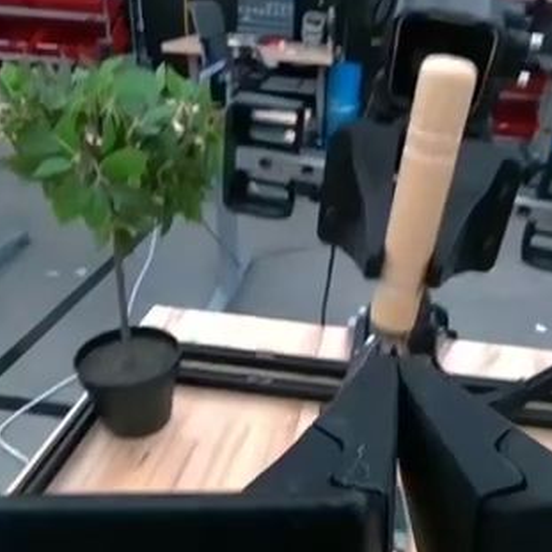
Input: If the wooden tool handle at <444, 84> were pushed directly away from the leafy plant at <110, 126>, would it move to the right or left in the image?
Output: Right
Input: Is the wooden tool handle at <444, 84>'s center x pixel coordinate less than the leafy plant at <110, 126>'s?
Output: No
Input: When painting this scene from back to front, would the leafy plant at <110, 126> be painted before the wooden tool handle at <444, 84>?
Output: Yes
